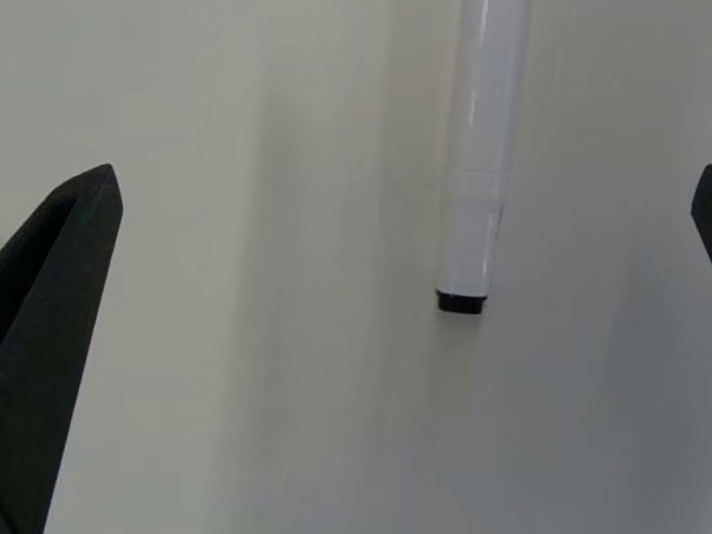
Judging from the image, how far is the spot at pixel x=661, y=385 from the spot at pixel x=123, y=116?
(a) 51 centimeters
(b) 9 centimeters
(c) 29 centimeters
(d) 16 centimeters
(d)
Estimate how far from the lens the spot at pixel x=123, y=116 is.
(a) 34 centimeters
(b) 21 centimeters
(b)
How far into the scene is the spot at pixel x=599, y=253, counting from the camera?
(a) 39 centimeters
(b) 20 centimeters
(b)
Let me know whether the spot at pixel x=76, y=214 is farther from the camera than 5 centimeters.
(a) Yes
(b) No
(a)
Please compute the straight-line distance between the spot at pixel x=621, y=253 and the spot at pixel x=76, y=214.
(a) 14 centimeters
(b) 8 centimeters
(a)
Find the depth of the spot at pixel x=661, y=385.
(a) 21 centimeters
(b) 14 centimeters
(a)
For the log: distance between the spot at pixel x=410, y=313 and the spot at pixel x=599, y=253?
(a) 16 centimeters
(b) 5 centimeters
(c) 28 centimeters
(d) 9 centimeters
(b)
